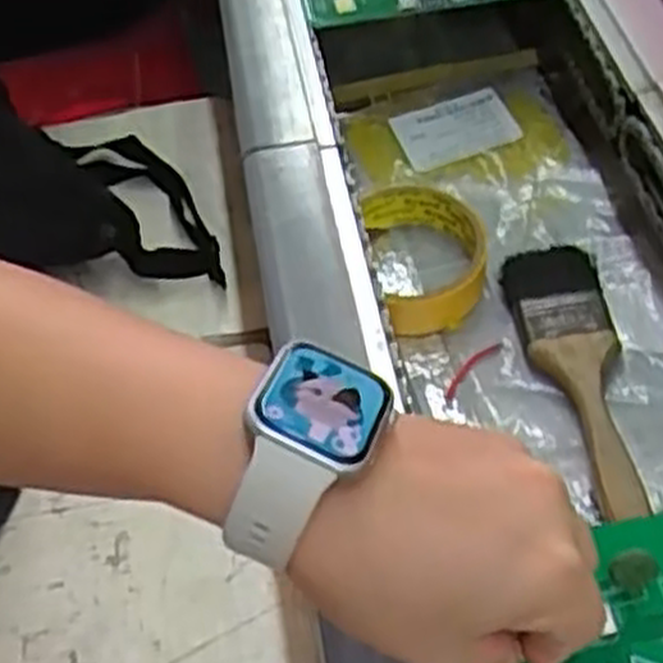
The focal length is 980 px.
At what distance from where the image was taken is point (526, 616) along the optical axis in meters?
0.284

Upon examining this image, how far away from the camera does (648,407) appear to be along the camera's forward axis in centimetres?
49.2

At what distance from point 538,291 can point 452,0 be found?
20.1cm

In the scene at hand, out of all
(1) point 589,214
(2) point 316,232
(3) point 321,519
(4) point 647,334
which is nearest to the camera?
(3) point 321,519

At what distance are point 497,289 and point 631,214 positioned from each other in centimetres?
9.6

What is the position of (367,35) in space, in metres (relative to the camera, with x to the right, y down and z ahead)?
(0.026, -0.214, 0.696)

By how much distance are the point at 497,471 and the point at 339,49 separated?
473mm

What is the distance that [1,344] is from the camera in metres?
0.301

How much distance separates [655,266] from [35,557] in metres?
0.416

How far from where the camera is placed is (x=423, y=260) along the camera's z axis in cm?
57.9

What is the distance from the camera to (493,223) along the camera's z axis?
59.4 cm

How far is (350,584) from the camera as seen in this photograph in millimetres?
275

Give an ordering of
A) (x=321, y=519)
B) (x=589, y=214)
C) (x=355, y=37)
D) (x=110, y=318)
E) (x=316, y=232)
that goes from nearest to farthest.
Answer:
(x=321, y=519)
(x=110, y=318)
(x=316, y=232)
(x=589, y=214)
(x=355, y=37)

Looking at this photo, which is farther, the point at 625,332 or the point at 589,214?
the point at 589,214

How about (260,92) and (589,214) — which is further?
(589,214)

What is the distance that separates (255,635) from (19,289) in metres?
0.339

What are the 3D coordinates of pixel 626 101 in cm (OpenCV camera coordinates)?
(16.1, -12.5, 52.4)

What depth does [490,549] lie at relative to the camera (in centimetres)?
27.5

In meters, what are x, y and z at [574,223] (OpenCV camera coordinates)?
(0.144, -0.064, 0.576)

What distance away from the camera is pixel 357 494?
27.0cm

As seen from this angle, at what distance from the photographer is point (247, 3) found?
584mm

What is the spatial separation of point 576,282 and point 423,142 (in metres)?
0.151

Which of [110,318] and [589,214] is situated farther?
[589,214]
